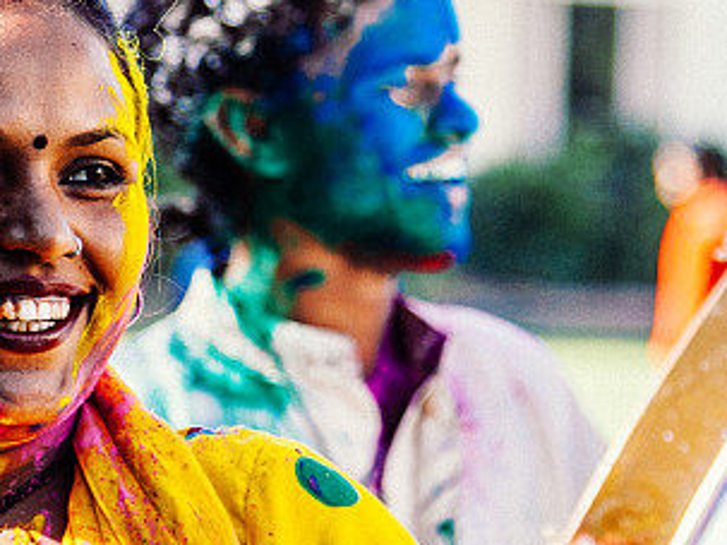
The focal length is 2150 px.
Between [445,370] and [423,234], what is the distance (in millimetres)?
224

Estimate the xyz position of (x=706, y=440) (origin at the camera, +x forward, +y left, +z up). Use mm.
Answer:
(2647, -422, -206)

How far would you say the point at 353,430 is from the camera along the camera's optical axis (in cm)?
330

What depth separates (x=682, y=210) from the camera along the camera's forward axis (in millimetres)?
8789

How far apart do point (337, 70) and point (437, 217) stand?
0.92ft

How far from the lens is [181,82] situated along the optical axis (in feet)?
11.6

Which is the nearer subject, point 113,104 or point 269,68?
point 113,104

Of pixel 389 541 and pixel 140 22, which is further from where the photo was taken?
pixel 140 22

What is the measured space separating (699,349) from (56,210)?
1.14m

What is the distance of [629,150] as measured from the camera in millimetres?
19109

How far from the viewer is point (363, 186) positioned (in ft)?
11.0

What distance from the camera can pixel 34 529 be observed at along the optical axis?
1.84m

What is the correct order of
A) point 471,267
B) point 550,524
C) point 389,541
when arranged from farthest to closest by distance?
point 471,267
point 550,524
point 389,541

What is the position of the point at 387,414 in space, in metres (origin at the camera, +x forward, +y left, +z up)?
(3.37, -0.04, -0.22)

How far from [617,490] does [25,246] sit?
1086 millimetres

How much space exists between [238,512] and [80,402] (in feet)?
0.59

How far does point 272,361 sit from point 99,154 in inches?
58.8

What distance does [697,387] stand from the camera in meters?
2.69

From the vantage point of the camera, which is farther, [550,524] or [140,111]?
[550,524]

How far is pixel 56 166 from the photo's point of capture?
1827 mm

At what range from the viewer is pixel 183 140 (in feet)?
11.7

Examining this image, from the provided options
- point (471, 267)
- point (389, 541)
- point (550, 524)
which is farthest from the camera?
point (471, 267)

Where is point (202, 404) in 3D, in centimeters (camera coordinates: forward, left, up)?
(321, 24, -20)
